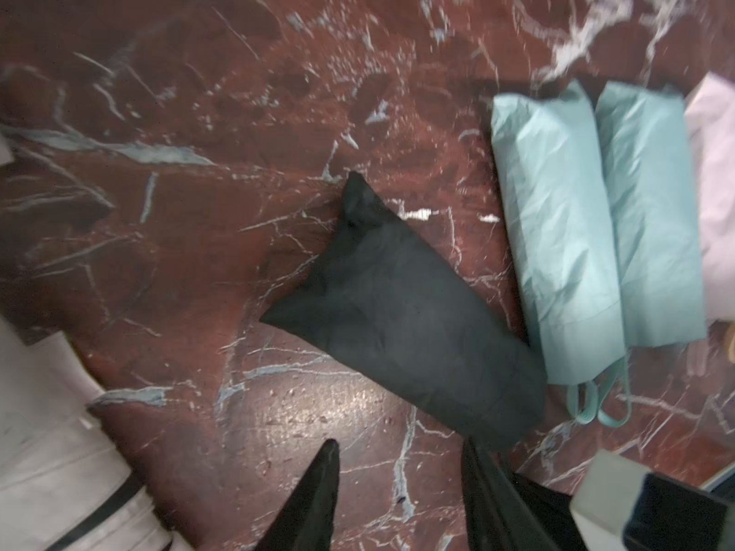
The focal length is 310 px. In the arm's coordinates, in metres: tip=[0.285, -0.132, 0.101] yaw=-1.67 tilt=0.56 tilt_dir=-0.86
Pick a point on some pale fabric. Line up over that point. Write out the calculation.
Pale fabric: pixel (715, 113)
Going straight down, the gripper lands at: (340, 358)
Gap right in the picture ≈ 0.269 m
Gap up in the picture ≈ 0.149 m
Picture right, in the arm's axes = (cos(yaw), sin(yaw)) = (cos(-1.67), sin(-1.67)) = (-0.099, -0.995)
Picture up, in the arm's axes = (-sin(yaw), cos(yaw)) = (0.995, -0.099)
Move = gap right × picture right + gap up × picture up = 0.269 × (-0.099, -0.995) + 0.149 × (0.995, -0.099) = (0.122, -0.282) m
New position = tip + move = (0.285, -0.132) + (0.122, -0.282) = (0.407, -0.414) m
Length of the move = √(0.122² + (-0.282)²) = 0.307 m
Lined up before the move (within 0.02 m)? 0.307 ≥ 0.02, so no
